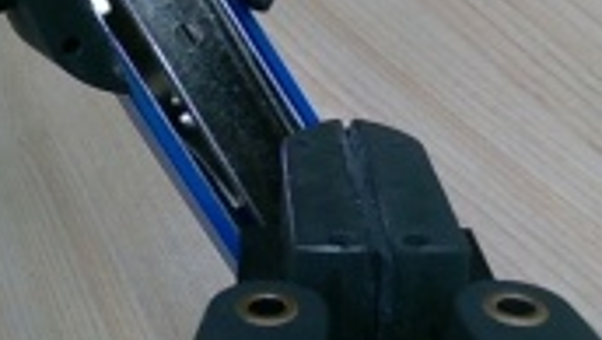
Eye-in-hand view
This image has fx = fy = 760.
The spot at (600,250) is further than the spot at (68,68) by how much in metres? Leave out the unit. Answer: 0.071
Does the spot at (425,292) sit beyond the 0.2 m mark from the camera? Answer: No.
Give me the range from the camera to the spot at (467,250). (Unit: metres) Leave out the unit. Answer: 0.077
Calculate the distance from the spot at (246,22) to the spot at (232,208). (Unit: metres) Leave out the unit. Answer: 0.031
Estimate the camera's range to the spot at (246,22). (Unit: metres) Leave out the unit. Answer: 0.125
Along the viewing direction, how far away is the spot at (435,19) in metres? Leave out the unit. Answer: 0.242
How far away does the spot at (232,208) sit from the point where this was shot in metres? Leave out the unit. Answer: 0.120
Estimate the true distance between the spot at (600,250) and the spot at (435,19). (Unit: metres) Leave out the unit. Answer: 0.094
